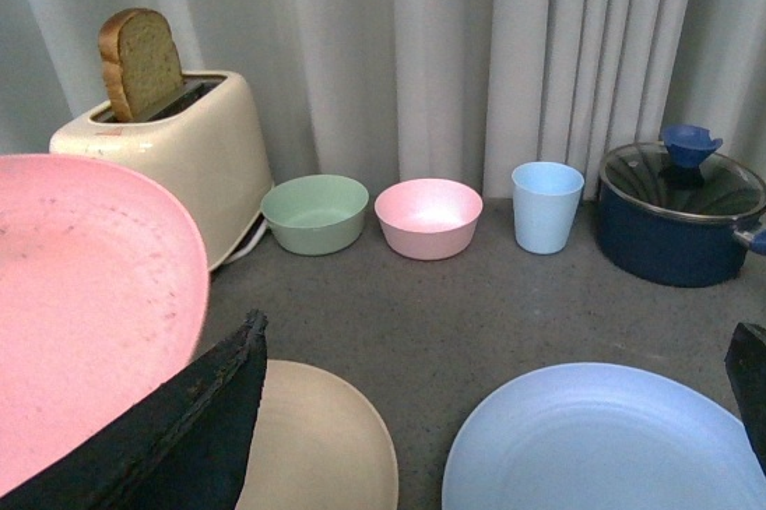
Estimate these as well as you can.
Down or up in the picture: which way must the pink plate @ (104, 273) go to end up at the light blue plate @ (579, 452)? down
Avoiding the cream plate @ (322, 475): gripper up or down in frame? up
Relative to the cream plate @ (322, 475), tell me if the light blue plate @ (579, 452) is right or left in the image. right
